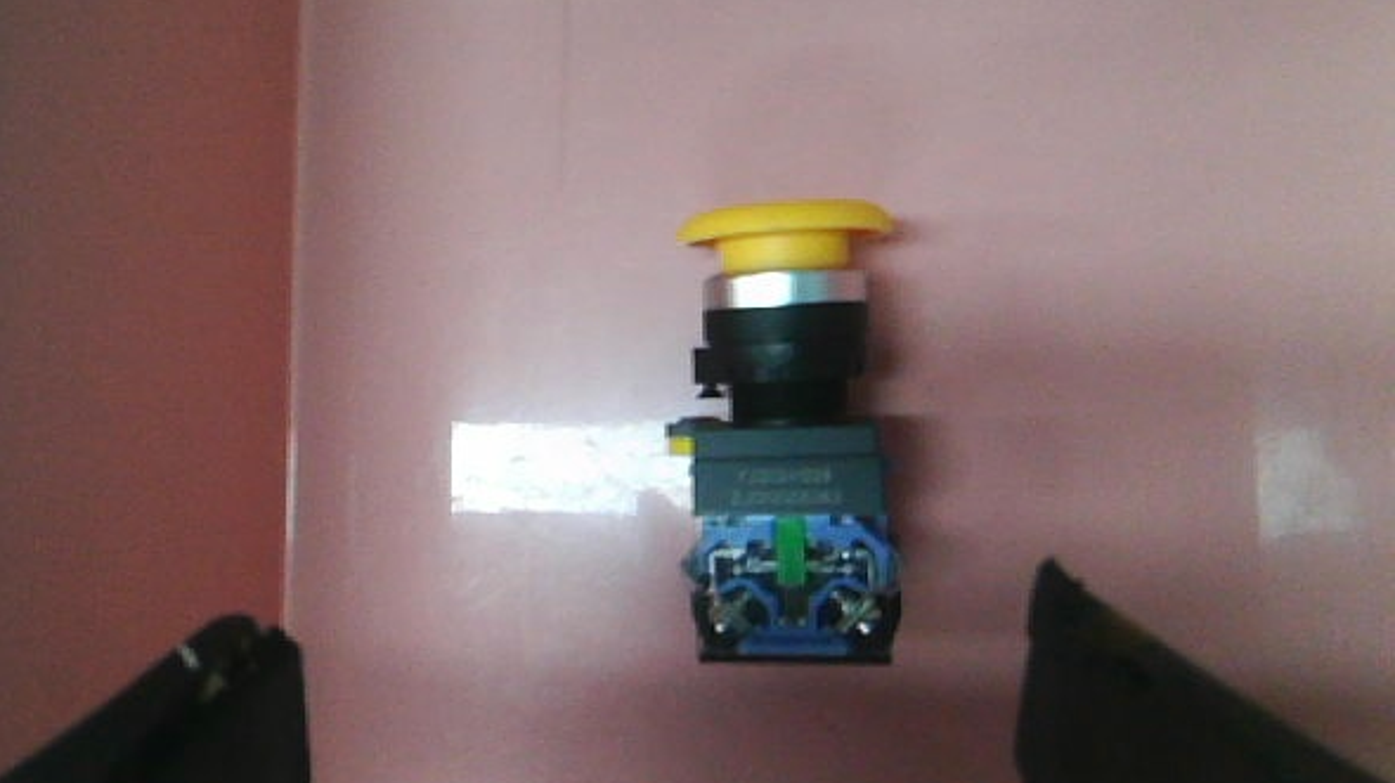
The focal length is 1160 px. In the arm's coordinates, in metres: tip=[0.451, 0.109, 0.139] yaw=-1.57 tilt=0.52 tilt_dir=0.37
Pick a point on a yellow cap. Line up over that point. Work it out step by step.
Yellow cap: at (776, 235)
Spot straight below the gripper: (756, 618)
Gap right in the image ≈ 0.006 m
Gap up in the image ≈ 0.064 m
Image right, in the arm's axes = (cos(yaw), sin(yaw)) = (cos(-1.57), sin(-1.57)) = (0.001, -1.000)
Image up, in the arm's axes = (-sin(yaw), cos(yaw)) = (1.000, 0.001)
Move = gap right · image right + gap up · image up = 0.006 · (0.001, -1.000) + 0.064 · (1.000, 0.001) = (0.064, -0.006) m
Target = tip + move = (0.451, 0.109) + (0.064, -0.006) = (0.515, 0.103) m
Length of the move = √(0.064² + (-0.006)²) = 0.064 m
Lined up already (within 0.02 m)? 0.064 ≥ 0.02, so no
